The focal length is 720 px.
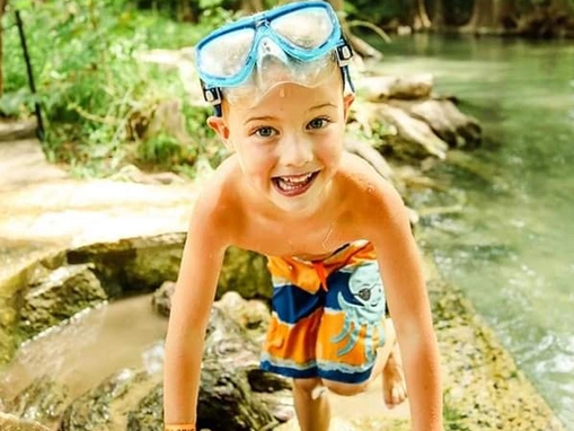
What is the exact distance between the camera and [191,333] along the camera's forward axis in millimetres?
1647

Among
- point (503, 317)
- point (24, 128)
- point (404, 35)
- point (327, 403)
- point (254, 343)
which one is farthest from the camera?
point (404, 35)

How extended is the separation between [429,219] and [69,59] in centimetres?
327

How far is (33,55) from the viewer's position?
690 centimetres

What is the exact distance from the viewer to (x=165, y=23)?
1493cm

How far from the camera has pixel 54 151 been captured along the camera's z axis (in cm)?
544

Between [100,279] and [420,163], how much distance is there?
15.3ft

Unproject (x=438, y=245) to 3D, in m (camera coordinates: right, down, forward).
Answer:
(1.07, 0.21, 5.16)

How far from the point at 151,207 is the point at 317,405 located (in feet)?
6.53

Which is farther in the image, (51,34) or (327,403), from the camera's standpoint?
(51,34)

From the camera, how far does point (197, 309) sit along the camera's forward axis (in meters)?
1.65

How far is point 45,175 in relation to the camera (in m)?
4.70

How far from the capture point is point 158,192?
14.5 feet

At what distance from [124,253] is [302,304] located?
1.64 metres

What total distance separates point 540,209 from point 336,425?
366 centimetres

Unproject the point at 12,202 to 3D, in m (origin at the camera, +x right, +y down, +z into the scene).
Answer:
(-1.56, -0.07, 4.07)

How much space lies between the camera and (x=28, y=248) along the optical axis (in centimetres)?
334

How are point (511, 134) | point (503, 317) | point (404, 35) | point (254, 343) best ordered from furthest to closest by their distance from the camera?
point (404, 35) > point (511, 134) > point (503, 317) > point (254, 343)

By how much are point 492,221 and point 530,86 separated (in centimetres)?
788

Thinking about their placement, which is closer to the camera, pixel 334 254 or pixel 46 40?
pixel 334 254

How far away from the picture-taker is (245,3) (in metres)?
20.4

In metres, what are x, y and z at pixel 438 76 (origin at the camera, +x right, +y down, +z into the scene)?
(3.02, -2.79, 14.64)

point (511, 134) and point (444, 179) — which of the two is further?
point (511, 134)
